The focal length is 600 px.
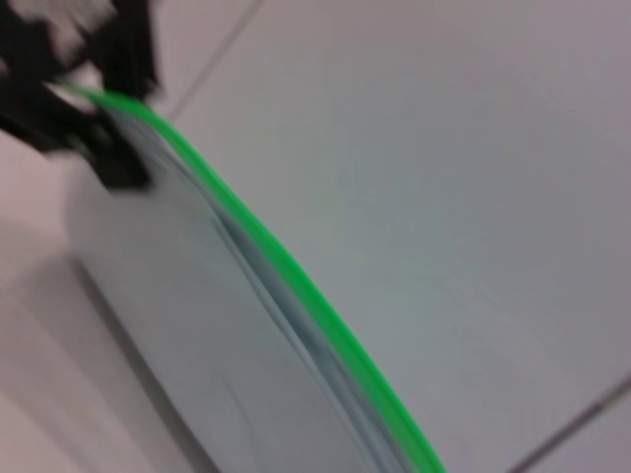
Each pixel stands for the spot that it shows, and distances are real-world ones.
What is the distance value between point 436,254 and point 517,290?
47 mm

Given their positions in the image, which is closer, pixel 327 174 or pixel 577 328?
pixel 577 328

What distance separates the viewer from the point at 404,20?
401 mm

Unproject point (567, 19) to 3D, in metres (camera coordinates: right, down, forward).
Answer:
(0.144, -0.128, 0.353)

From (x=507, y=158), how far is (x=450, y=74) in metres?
0.07

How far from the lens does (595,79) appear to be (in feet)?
1.11

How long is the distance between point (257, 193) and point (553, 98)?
0.635 ft

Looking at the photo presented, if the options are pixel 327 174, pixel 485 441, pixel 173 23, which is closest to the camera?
pixel 485 441

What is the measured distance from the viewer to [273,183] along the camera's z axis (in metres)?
0.40

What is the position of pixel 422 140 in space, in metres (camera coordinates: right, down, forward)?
(0.061, -0.059, 0.362)

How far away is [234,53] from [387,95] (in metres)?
0.14

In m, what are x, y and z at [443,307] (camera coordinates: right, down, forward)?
(0.065, 0.037, 0.320)

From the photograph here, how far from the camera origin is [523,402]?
0.961 feet

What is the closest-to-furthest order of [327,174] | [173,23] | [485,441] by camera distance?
[485,441] < [327,174] < [173,23]

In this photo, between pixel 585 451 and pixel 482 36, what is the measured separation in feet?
0.80

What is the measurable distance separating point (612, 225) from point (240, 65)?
0.29 meters

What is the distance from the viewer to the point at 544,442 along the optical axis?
0.28 metres

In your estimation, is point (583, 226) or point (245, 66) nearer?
point (583, 226)

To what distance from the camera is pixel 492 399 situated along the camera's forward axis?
299 mm

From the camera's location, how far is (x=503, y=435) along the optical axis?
0.29 m

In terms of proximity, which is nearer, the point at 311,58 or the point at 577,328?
the point at 577,328

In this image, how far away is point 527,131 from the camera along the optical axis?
341mm

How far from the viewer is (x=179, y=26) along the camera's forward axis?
50.2 centimetres
